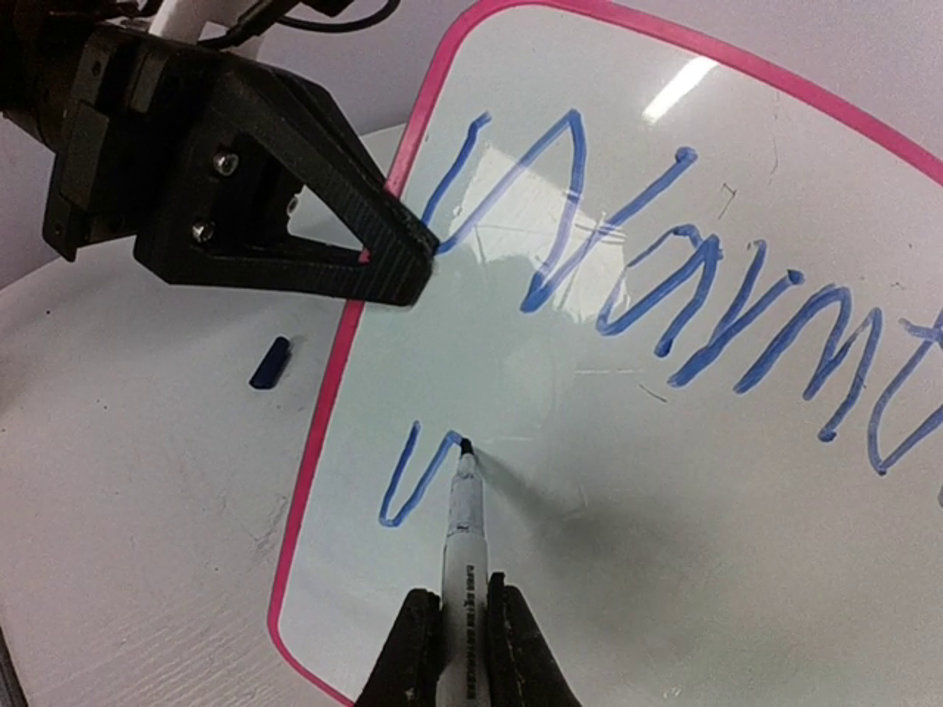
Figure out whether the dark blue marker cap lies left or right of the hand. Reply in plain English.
To bring the tool in line with the dark blue marker cap, nudge it left.
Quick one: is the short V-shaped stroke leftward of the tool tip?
Yes
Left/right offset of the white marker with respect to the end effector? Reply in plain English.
The arm's lateral step to align the jaws with the white marker is 0.1 cm left.
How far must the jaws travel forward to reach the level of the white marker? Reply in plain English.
In the gripper's forward direction, the gap from the tips to the white marker measures 1.8 cm.
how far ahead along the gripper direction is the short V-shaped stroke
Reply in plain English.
Looking down the gripper's axis, the fingertips are behind the short V-shaped stroke by 5.9 cm.
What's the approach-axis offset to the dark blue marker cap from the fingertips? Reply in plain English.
The remaining forward travel before the fingers are even with the dark blue marker cap is 23.7 cm.
